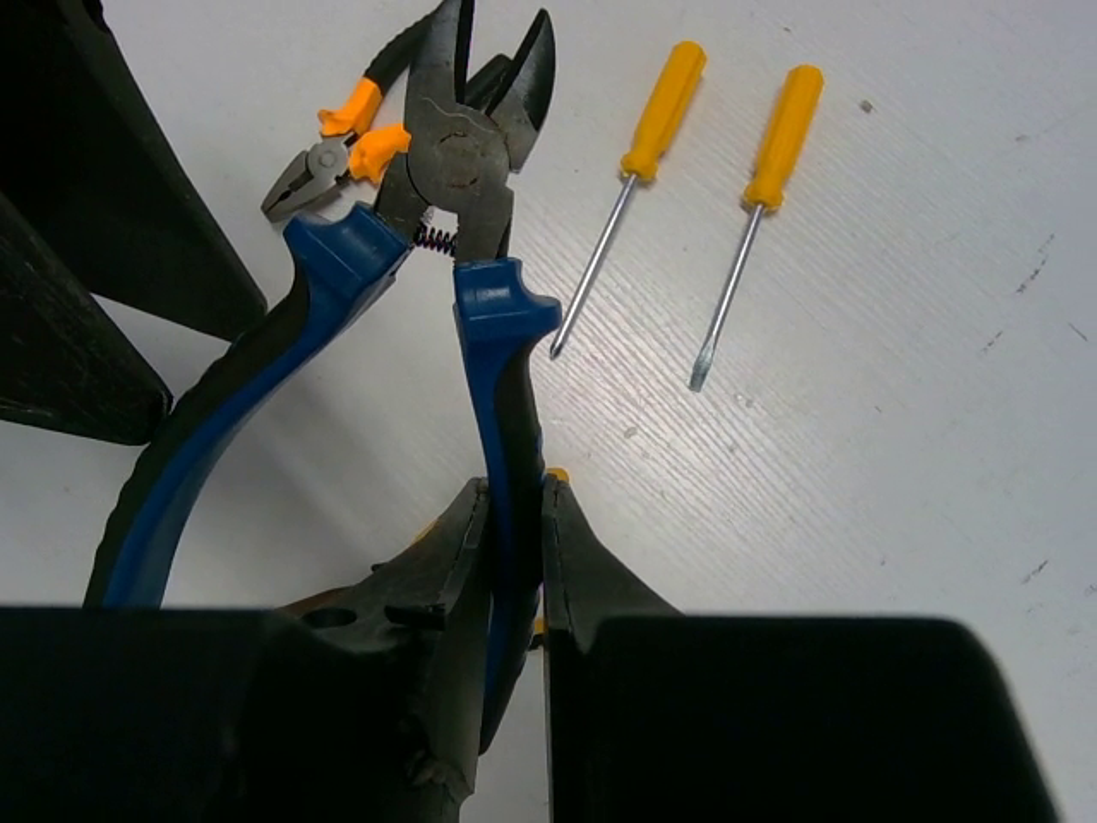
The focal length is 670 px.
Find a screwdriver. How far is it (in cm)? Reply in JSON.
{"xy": [676, 86], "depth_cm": 31.3}
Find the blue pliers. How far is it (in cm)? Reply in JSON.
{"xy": [463, 155], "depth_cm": 11.5}
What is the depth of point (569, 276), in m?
0.321
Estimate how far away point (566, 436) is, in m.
0.311
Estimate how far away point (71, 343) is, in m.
0.116
